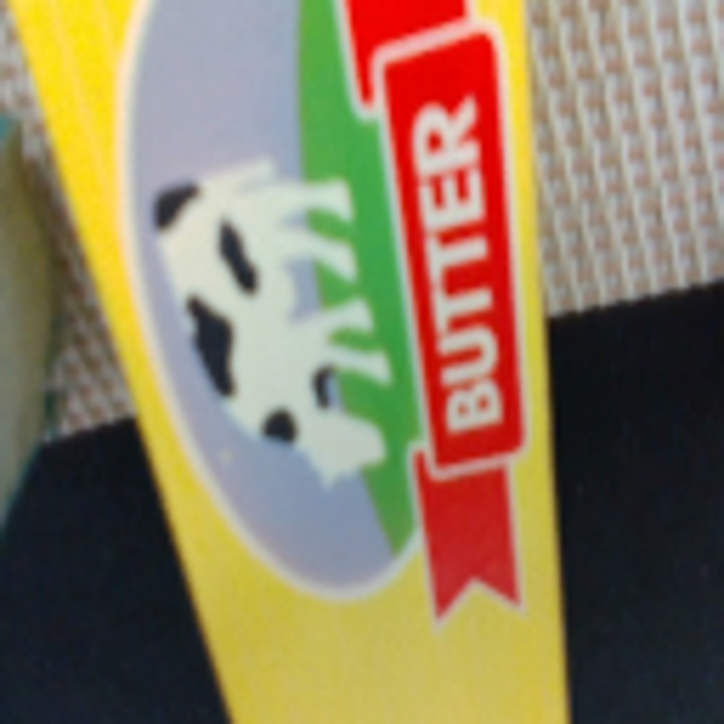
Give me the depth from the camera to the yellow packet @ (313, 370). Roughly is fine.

0.05 m

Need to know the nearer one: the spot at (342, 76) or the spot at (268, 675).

the spot at (342, 76)

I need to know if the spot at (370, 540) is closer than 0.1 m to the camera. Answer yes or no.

yes

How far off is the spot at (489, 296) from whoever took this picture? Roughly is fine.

0.05 m

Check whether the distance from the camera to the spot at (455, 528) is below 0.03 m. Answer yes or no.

no

